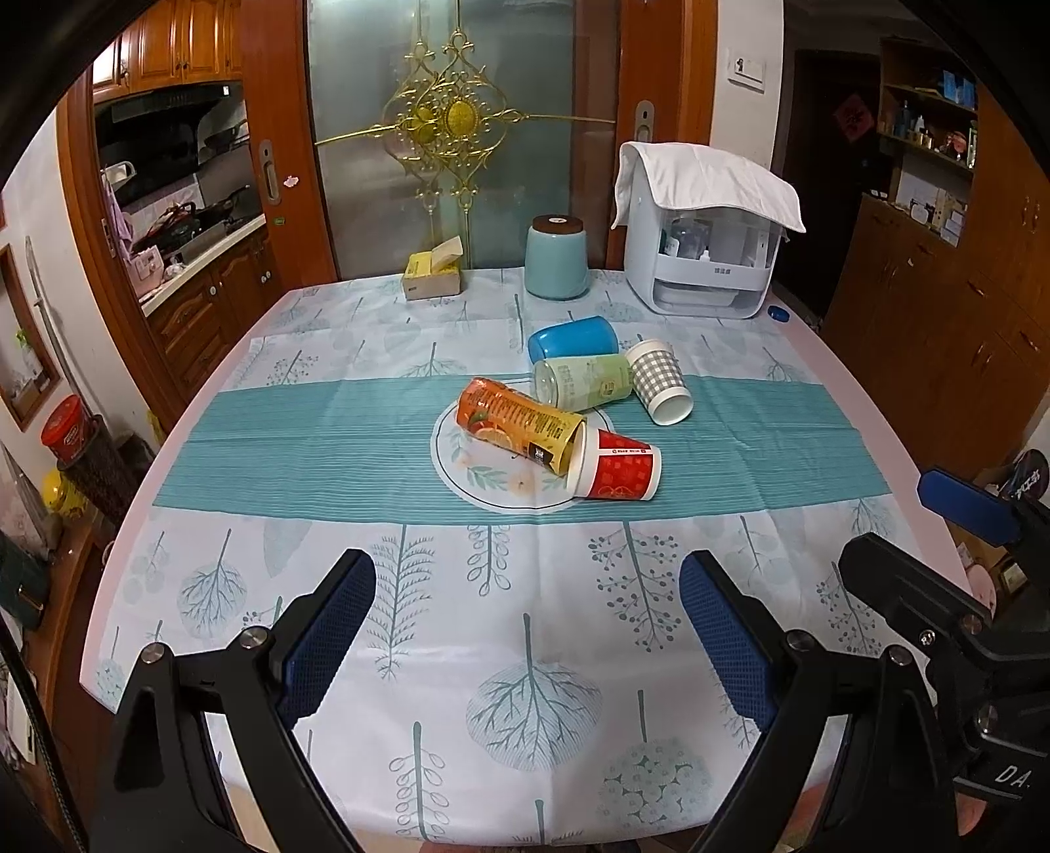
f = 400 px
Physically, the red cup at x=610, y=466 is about 84 mm in length.
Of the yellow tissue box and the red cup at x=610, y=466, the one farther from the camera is the yellow tissue box.
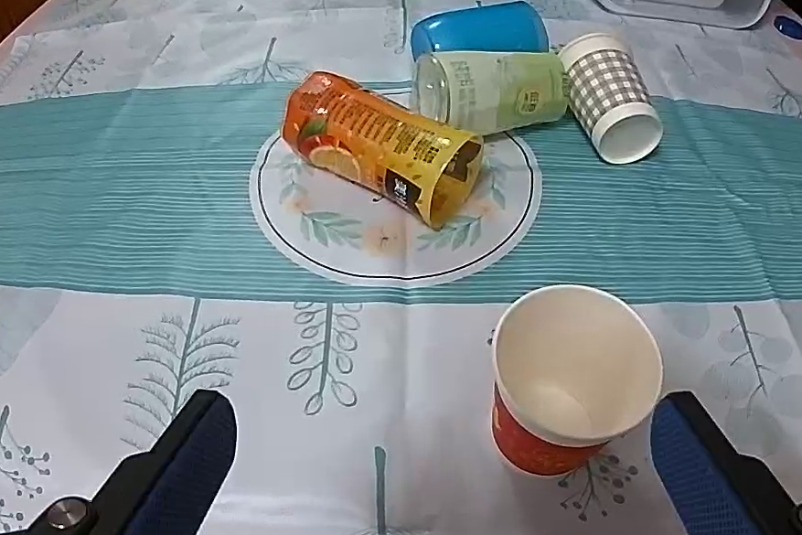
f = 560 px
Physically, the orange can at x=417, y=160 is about 135 mm in length.
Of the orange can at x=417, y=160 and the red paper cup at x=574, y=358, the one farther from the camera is the orange can.
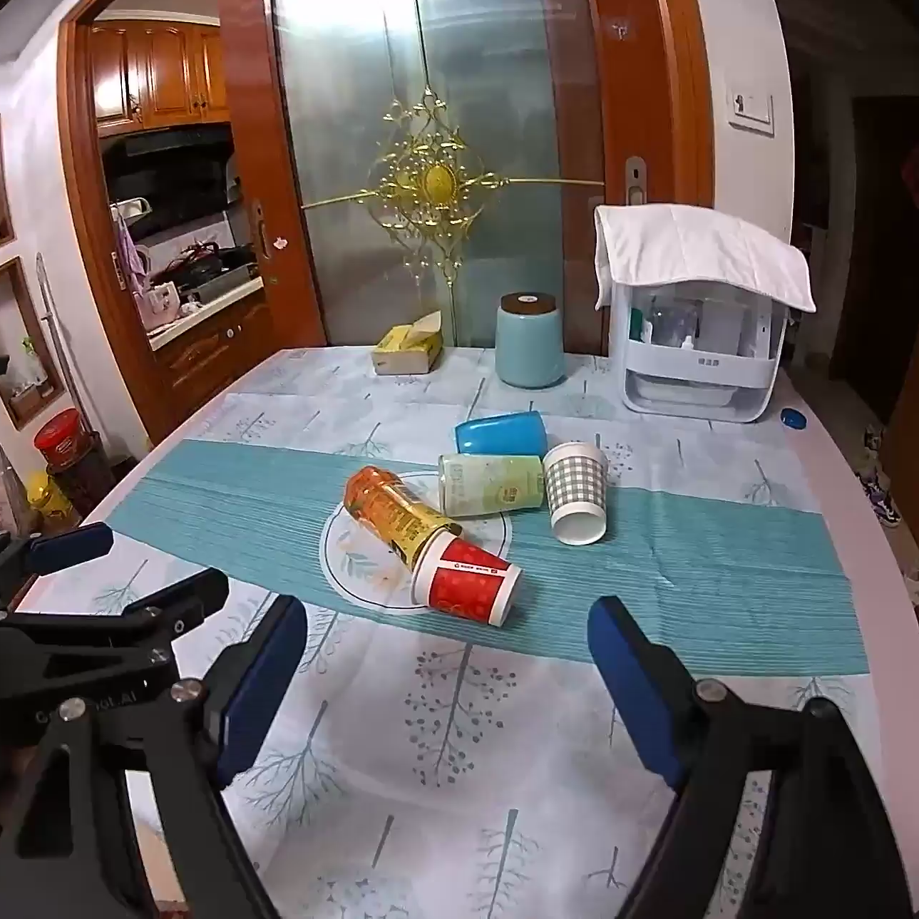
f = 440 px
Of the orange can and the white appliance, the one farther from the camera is the white appliance.
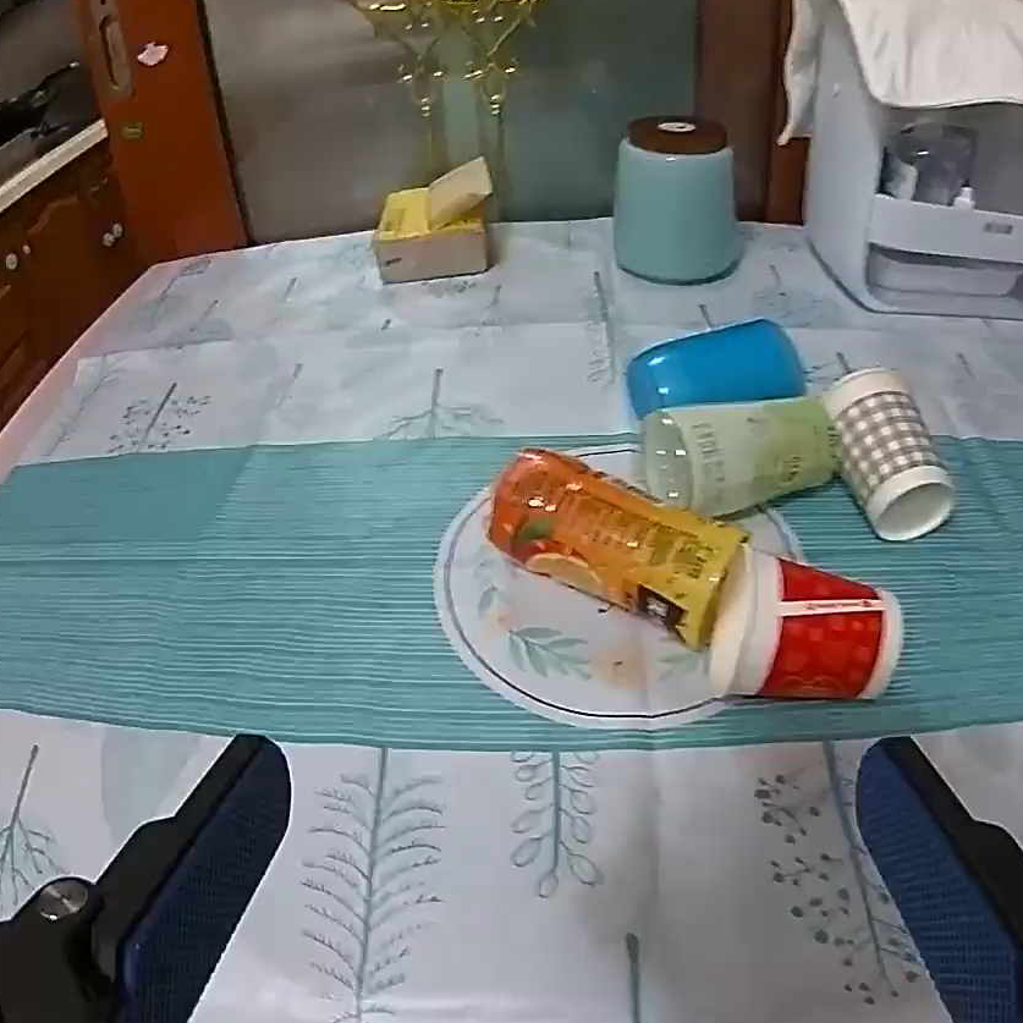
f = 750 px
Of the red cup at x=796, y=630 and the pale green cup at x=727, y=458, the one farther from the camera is the pale green cup.
